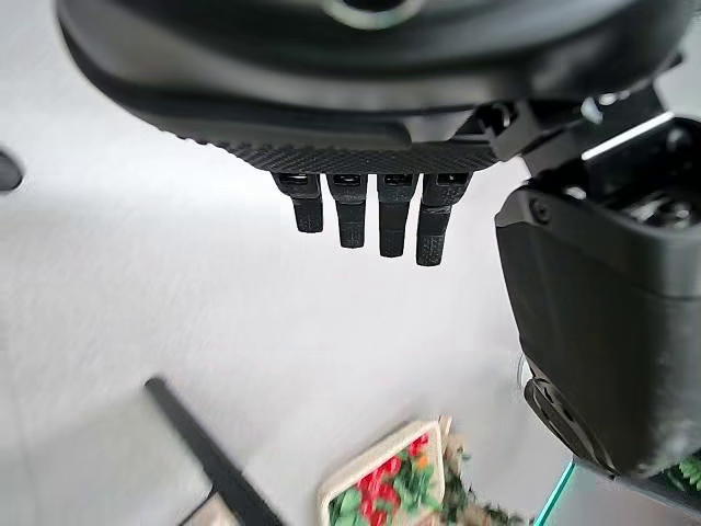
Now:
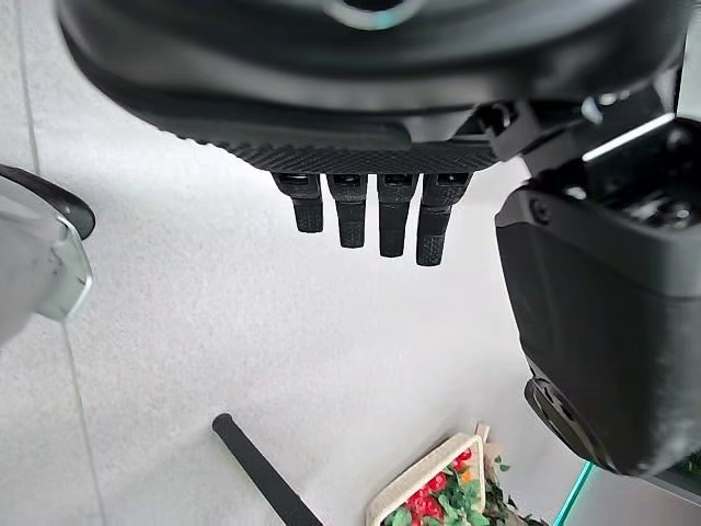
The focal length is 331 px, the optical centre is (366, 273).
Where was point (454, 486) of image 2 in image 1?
[409, 470]
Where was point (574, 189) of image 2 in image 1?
on the gripper
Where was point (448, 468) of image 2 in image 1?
[403, 452]
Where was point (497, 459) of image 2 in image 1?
[459, 450]
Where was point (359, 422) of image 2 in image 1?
[309, 399]
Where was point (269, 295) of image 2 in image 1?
[209, 262]
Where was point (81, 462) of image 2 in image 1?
[8, 407]
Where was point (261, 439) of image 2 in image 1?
[199, 405]
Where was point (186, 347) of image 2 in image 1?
[118, 305]
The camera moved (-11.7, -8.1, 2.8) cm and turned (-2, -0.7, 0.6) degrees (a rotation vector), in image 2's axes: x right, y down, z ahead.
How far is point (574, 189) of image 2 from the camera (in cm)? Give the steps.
In image 1: it moves with the camera, so can't triangulate
Depth: about 6.1 cm
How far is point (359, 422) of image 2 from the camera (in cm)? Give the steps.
In image 1: (309, 399)
Lens distortion: small
With the camera's turn undone = (309, 399) rotated by (2, 0.7, -0.6) degrees = (315, 386)
Disparity in x = 315 - 359 = -44 px
Pixels from centre = 315 - 366 = -51 px
Depth = (focal length * move right - pixels from centre * move ahead) / disparity = (331 * (-11.7) - (-51) * 2.8) / (-44) = (-3872.7 - (-142.8)) / (-44) = -3729.9 / (-44) = 84.8 cm
